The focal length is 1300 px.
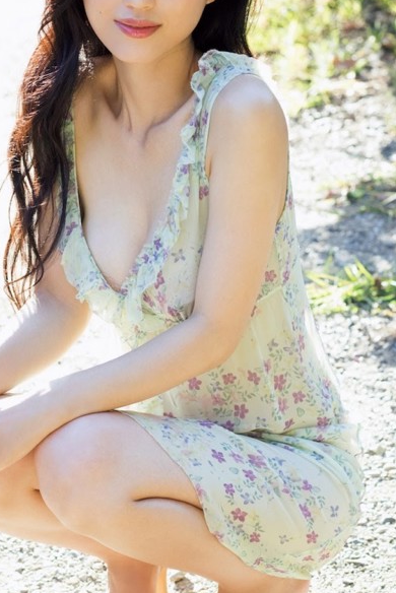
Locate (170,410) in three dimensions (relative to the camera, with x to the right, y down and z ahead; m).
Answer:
(-0.05, 0.20, 2.32)

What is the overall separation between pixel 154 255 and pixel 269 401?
0.32 m

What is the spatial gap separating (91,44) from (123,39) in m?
0.20

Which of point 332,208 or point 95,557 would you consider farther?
point 332,208

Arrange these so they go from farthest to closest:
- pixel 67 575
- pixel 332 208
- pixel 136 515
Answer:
1. pixel 332 208
2. pixel 67 575
3. pixel 136 515

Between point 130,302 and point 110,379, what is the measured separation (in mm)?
165

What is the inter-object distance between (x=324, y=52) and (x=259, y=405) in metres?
2.69

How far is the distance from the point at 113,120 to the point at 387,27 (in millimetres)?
2607

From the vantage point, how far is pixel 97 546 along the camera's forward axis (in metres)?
2.19

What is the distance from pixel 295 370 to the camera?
224cm

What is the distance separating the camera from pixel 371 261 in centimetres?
360

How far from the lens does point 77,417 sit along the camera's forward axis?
2.07 meters

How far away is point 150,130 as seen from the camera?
7.44 feet

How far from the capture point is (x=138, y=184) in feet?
7.38

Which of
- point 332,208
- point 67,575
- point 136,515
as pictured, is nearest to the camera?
point 136,515

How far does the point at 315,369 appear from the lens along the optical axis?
228cm

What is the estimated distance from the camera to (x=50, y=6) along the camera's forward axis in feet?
7.32

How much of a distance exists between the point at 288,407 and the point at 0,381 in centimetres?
50

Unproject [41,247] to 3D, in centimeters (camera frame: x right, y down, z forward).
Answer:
(-28, -9, 231)

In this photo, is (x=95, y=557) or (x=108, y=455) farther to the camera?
(x=95, y=557)

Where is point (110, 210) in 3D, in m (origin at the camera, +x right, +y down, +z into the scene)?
(-0.15, -0.15, 2.27)

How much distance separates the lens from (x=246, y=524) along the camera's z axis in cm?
204

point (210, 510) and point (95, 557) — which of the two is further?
point (95, 557)
